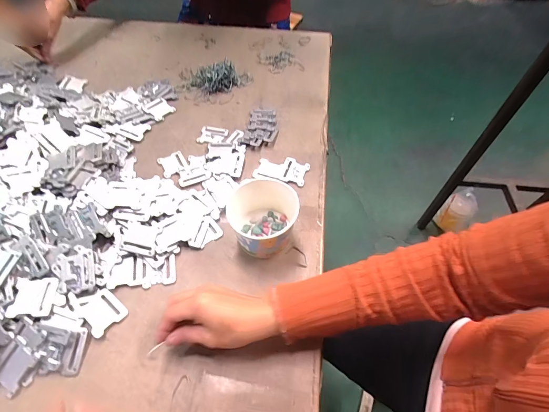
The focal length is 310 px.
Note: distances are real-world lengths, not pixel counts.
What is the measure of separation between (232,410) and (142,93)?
594mm

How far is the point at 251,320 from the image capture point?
32.1 cm

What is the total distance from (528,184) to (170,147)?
4.245ft

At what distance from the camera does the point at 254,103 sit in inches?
24.90

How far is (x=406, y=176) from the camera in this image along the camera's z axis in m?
1.65

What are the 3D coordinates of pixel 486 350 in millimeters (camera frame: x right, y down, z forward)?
(246, 167, 359)

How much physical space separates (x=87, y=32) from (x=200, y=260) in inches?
30.16

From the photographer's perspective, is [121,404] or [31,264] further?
[31,264]

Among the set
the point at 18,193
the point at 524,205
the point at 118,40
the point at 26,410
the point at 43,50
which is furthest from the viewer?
the point at 524,205

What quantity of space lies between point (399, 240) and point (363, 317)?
4.344 feet

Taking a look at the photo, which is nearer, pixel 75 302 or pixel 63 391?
pixel 63 391

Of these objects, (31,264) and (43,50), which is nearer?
(31,264)

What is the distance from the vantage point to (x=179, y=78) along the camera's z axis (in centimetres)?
68.4

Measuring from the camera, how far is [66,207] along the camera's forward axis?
0.45 m

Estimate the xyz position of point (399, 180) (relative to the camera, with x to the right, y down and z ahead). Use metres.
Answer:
(0.662, -0.135, 1.635)

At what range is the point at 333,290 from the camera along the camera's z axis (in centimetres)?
32.7

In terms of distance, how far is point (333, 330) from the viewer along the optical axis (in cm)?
33.3

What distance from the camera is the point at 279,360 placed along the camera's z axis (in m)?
0.36

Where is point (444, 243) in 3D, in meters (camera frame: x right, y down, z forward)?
(0.177, 0.039, 0.324)

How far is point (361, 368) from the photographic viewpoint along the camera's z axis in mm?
496

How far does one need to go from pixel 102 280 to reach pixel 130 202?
11.3cm

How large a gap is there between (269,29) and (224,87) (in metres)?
0.27

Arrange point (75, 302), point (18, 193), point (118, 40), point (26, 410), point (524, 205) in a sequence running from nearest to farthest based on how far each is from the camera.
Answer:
1. point (26, 410)
2. point (75, 302)
3. point (18, 193)
4. point (118, 40)
5. point (524, 205)
